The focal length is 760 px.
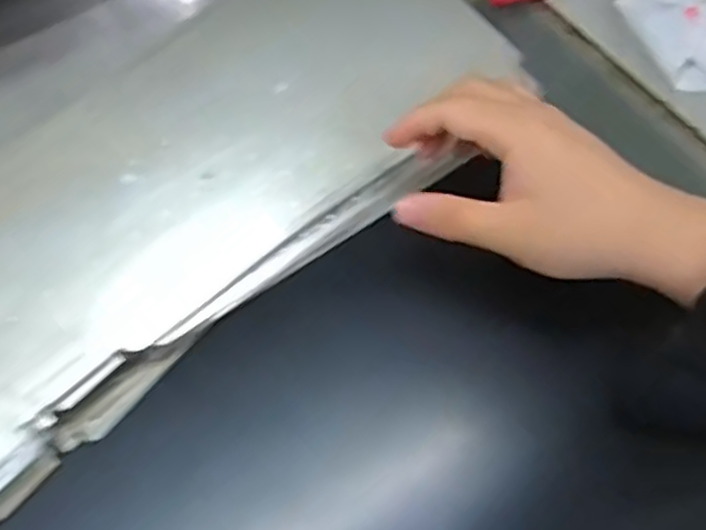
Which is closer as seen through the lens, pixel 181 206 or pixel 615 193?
pixel 615 193

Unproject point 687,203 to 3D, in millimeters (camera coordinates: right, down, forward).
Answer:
(153, -30, 347)

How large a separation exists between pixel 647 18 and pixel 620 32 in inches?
0.84

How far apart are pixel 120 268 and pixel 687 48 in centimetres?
38.0

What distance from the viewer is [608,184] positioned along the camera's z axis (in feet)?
1.111

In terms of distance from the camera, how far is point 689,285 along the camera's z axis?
338 millimetres

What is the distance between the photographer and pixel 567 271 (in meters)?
0.354

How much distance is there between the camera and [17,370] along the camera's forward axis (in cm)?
36.4

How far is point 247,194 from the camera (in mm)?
415

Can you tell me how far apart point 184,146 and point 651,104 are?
0.294 m

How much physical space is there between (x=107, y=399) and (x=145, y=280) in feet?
0.198

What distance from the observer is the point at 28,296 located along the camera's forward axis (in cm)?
38.0

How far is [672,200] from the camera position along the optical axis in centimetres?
34.5

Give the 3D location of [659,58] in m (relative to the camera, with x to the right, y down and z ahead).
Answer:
(0.203, -0.138, 0.489)

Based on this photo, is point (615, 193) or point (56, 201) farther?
point (56, 201)

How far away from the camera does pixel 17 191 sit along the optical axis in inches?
16.20

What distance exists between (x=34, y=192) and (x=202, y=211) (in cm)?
9.3

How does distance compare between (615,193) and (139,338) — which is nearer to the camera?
(615,193)

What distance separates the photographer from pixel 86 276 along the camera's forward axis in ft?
1.269

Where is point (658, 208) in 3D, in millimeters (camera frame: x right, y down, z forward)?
(136, -27, 336)

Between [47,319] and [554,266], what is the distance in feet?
0.801
